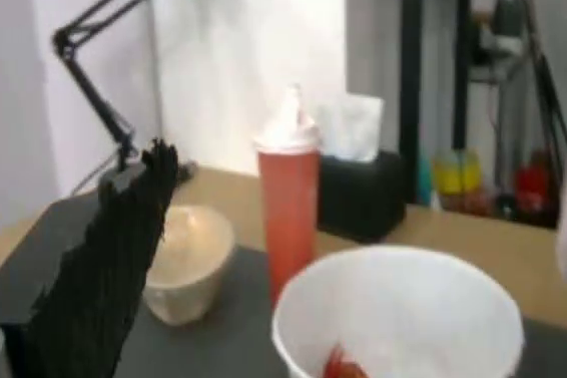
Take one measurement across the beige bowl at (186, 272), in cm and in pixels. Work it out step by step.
Actual size ≈ 17.1 cm
Edge pixels: (171, 324), (207, 207)
Size in the image = √((207 − 171)² + (324 − 207)²) = 122 px
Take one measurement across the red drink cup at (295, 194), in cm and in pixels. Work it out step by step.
Actual size ≈ 6.7 cm
Edge pixels: (263, 198), (317, 193)
Size in the image = √((317 − 263)² + (198 − 193)²) = 54 px
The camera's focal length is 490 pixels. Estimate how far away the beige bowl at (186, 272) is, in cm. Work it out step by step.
Depth = focal length × actual size ÷ size in the image = 490 × 17.1 ÷ 122 = 68.7 cm
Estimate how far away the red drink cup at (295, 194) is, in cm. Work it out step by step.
Depth = focal length × actual size ÷ size in the image = 490 × 6.7 ÷ 54 = 60.8 cm
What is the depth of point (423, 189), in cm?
121.1
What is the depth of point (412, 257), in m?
0.564
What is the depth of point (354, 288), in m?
0.559
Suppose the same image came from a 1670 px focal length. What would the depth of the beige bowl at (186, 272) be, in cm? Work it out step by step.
Depth = focal length × actual size ÷ size in the image = 1670 × 17.1 ÷ 122 = 234.1 cm
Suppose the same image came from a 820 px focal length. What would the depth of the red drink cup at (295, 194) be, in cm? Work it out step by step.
Depth = focal length × actual size ÷ size in the image = 820 × 6.7 ÷ 54 = 101.7 cm
